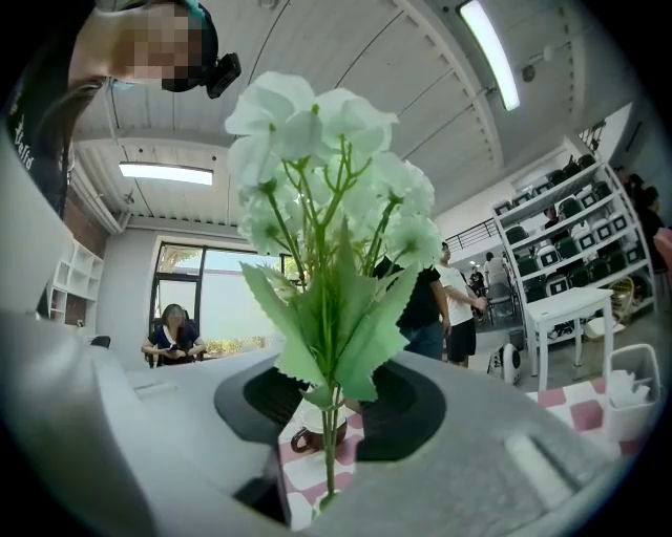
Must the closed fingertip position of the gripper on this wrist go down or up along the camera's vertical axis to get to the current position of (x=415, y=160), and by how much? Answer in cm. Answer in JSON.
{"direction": "up", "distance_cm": 153.0}

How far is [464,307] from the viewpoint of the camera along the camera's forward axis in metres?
1.275

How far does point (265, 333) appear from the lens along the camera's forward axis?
2.875 meters

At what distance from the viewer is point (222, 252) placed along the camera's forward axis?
2886 mm

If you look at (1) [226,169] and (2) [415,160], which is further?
(2) [415,160]

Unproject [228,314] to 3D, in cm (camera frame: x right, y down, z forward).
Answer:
(-197.5, 93.5, 262.0)

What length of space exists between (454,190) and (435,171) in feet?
2.213

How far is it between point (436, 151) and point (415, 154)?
0.329 metres

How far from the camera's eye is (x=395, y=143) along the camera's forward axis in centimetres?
160.1

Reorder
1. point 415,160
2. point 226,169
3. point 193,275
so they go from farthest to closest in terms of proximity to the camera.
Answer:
point 193,275, point 415,160, point 226,169

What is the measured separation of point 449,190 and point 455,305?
230.1 cm

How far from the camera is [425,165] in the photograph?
192.5 cm

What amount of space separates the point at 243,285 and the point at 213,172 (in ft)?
7.305

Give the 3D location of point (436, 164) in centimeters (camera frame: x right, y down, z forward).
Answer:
(155.9, -152.0, 189.7)

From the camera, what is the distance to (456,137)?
143.2cm

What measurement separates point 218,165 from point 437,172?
3.133 meters

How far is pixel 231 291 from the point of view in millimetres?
2784

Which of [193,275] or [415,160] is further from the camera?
[193,275]

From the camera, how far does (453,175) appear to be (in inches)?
82.31

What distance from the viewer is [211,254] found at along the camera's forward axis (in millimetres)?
2742

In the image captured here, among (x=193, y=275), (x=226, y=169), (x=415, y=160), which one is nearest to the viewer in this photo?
(x=226, y=169)

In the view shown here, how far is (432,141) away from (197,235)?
4.044 metres

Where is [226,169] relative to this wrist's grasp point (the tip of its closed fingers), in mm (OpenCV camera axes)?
(-1336, -1263, 1494)

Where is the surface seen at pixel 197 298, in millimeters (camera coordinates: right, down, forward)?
(-2469, 616, 2360)

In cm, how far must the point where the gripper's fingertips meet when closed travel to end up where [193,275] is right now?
350.6
